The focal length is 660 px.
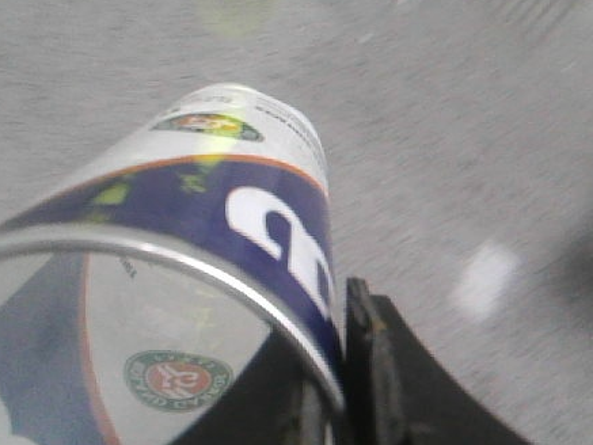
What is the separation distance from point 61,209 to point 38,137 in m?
0.28

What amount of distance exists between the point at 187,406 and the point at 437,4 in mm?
489

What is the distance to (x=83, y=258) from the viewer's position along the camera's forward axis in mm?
161

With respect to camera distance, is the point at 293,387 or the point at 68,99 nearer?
the point at 293,387

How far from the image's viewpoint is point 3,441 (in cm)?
14.1

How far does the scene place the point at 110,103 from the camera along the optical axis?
38.8 cm

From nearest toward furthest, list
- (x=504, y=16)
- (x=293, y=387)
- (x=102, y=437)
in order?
1. (x=293, y=387)
2. (x=102, y=437)
3. (x=504, y=16)

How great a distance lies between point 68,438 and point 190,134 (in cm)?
7.2

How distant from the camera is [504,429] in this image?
0.08m

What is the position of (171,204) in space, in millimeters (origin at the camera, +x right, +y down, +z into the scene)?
(-20, -3, 110)

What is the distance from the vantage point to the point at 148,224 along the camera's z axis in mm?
101

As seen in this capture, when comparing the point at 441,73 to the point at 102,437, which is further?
the point at 441,73

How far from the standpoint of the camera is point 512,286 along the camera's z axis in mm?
411

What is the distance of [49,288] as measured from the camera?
0.15 m

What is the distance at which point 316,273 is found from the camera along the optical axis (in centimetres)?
12.1

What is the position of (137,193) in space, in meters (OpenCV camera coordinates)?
(-0.026, -0.005, 0.113)

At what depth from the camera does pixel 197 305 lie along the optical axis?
6.87 inches

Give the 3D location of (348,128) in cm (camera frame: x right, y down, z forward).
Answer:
(3.5, -6.3, 44.3)

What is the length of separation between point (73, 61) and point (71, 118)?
0.145ft

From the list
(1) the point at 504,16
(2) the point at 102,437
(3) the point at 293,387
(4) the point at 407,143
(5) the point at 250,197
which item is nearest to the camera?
(3) the point at 293,387

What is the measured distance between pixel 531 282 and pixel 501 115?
0.493ft

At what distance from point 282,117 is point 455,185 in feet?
0.93

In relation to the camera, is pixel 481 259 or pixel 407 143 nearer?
pixel 481 259
